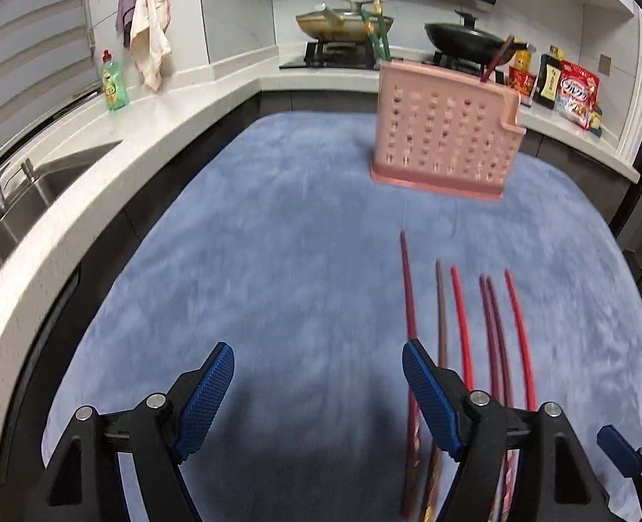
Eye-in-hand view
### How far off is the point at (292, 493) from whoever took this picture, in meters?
Looks like 0.120 m.

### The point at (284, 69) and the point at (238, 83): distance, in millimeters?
About 172 mm, straight-line.

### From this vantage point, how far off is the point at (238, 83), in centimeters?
Depth: 54.7 cm.

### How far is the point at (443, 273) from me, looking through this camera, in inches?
Around 9.0 in.

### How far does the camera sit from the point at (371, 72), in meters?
Maybe 0.597 m.

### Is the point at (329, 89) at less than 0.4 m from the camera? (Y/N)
N.

